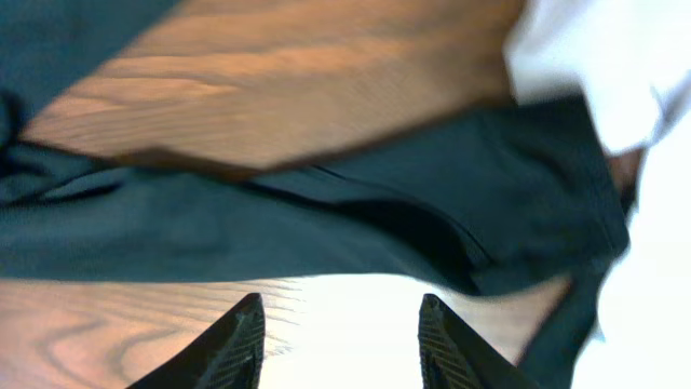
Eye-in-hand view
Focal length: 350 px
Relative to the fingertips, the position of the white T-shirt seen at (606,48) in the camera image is higher.
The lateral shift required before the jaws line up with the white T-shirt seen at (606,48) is 0.12m right.
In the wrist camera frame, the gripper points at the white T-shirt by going up.
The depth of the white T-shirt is 0.16m.
